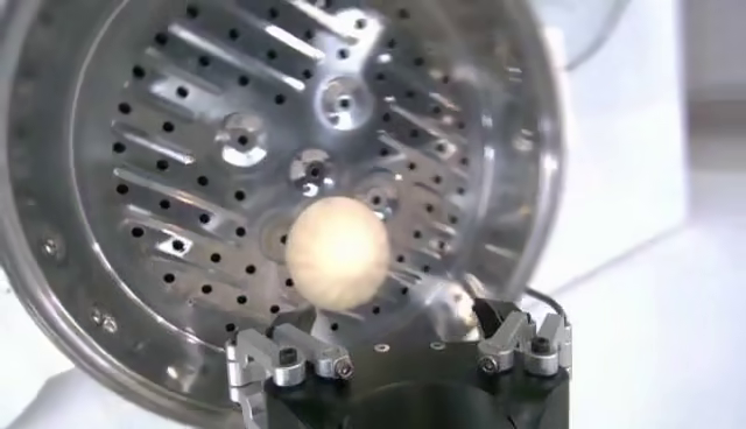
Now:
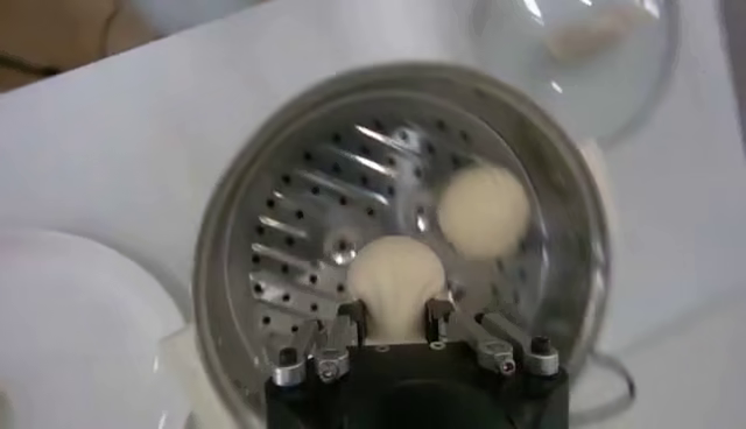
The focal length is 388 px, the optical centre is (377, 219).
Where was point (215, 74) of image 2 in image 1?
out of view
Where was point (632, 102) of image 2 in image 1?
[600, 23]
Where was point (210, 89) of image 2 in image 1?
out of view
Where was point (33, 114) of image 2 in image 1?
out of view
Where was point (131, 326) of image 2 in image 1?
out of view
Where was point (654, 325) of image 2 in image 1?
[594, 267]
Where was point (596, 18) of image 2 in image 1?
out of view
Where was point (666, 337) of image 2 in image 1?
[604, 279]
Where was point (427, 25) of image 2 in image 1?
out of view
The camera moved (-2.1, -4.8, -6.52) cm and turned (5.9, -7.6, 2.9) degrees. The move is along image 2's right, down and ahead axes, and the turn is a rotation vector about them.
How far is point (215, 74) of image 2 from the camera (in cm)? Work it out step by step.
Same point in image 1: out of view, so can't triangulate
Estimated depth ≈ 41.4 cm
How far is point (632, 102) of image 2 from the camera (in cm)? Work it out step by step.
Same point in image 1: (600, 23)
Lens distortion: small
With the camera's turn undone = (600, 23) rotated by (-5.9, 7.6, -2.9) degrees = (651, 44)
Disparity in y = 44 - 102 = -58 px
Pixels from centre = 44 - 219 = -175 px
Depth = (focal length · move down - pixels from centre · move ahead) / disparity = (388 · (-4.8) - (-175) · (-6.52)) / (-58) = (-1862.4 - 1141) / (-58) = -3003.4 / (-58) = 51.8 cm
